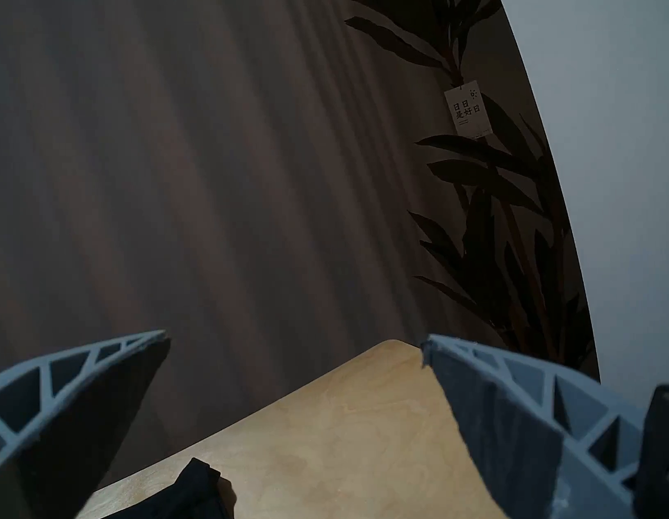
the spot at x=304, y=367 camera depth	105 cm
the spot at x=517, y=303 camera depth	104 cm
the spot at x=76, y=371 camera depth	8 cm
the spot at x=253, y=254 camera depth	97 cm
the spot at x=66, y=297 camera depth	81 cm
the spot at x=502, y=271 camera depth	101 cm
